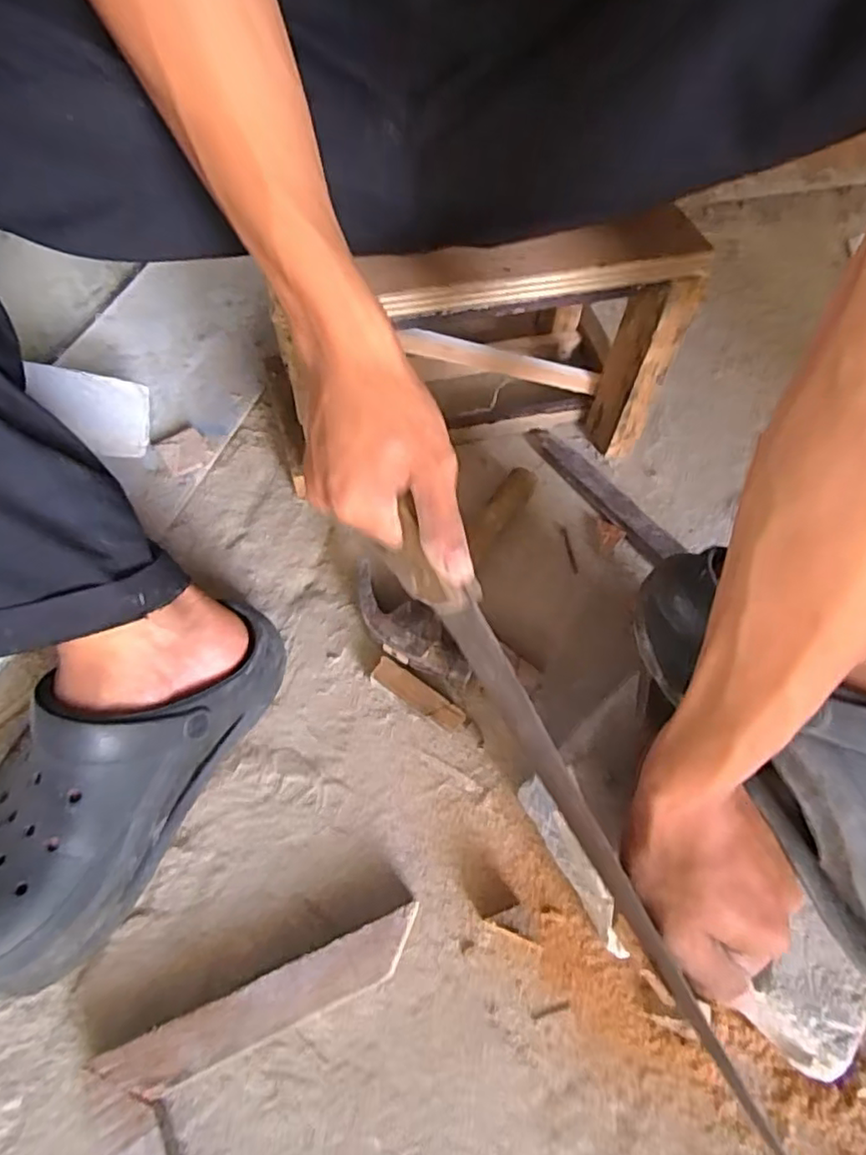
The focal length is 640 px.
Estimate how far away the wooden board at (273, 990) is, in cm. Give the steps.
Edge pixels: (95, 1074), (416, 917)
Real size ≈ 21.3 cm
Size in pixels = √((416 − 95)² + (1074 − 917)²) = 357 px
Distance from the camera = focal length × real size / size in pixels = 640 × 21.3 / 357 = 38.2 cm
